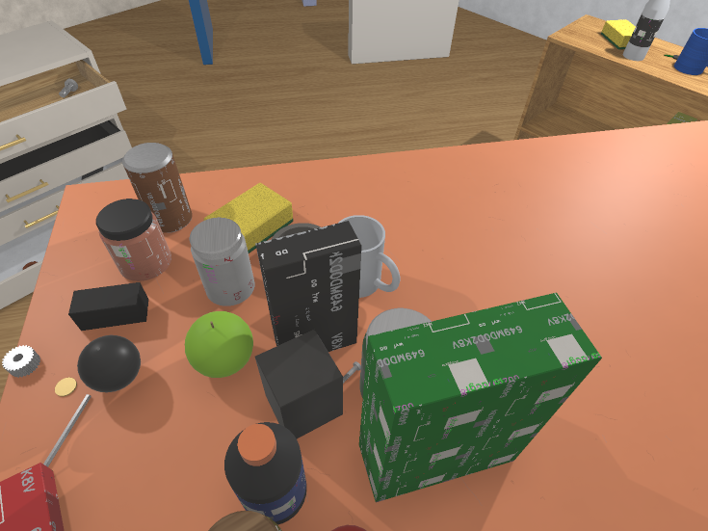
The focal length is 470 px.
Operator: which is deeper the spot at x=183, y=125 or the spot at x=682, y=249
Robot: the spot at x=183, y=125
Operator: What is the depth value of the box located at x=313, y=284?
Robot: 47.7 centimetres
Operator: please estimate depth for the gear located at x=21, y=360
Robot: 55.2 centimetres
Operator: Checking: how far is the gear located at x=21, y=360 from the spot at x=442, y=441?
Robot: 49.7 centimetres
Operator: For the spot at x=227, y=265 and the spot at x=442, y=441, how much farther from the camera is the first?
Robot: 18.5 centimetres
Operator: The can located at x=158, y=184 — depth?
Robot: 64.5 centimetres
